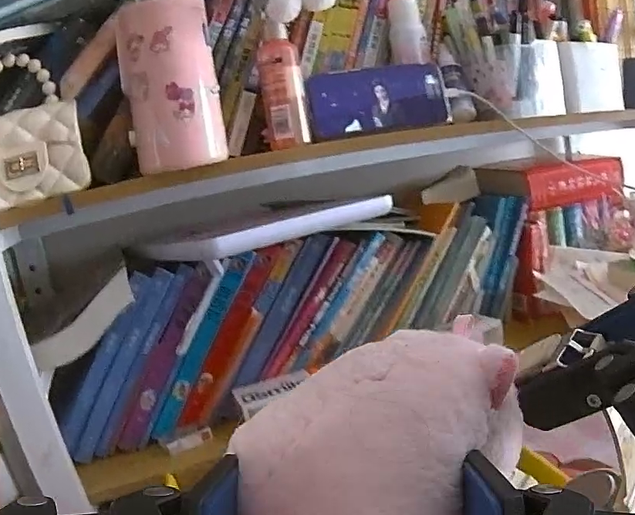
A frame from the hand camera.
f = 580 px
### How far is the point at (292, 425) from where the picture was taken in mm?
134 mm

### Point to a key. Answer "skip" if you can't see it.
skip

